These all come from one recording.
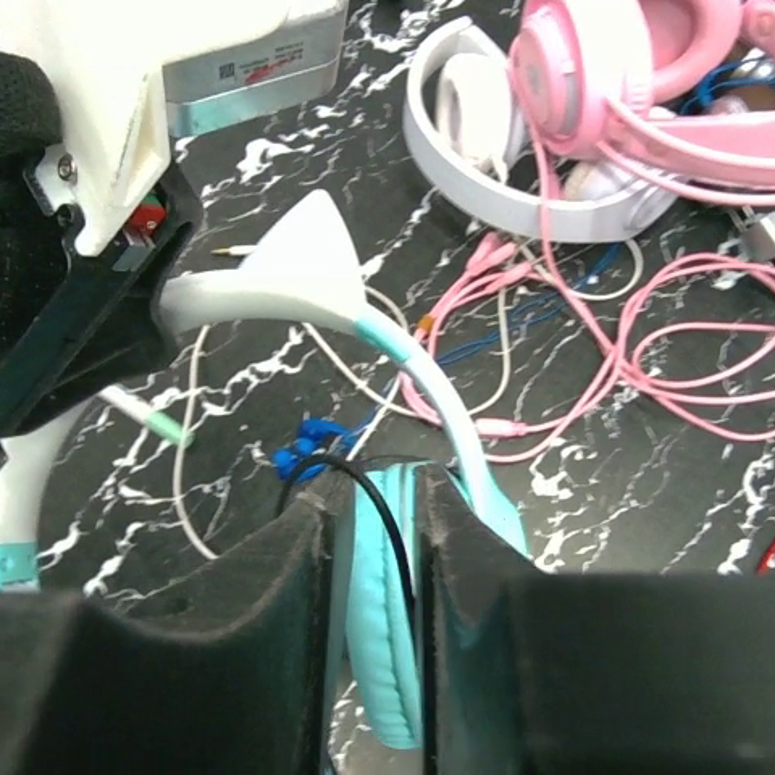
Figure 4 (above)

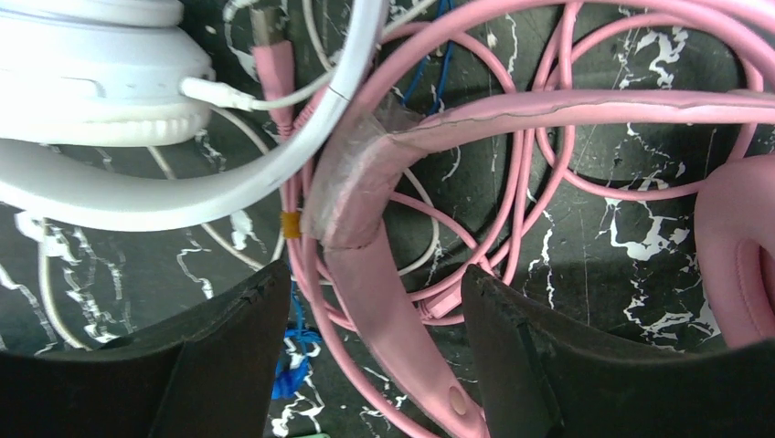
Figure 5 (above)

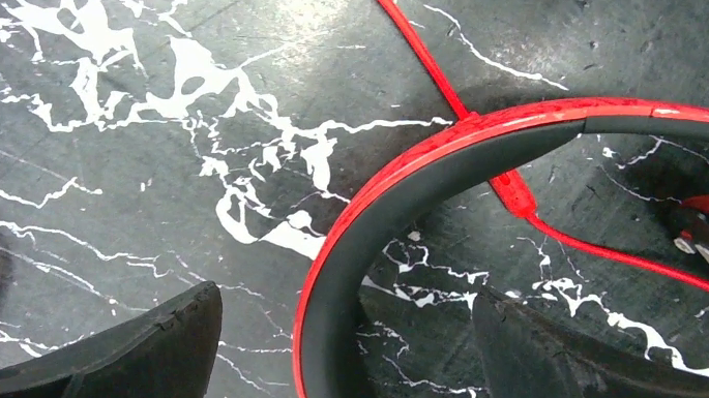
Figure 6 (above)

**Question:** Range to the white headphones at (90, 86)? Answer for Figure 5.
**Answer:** about 106 millimetres

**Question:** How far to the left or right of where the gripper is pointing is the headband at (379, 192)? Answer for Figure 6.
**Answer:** right by 10 millimetres

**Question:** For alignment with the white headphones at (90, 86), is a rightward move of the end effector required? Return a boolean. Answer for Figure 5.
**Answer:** false

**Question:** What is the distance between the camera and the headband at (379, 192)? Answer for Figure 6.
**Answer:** about 125 millimetres

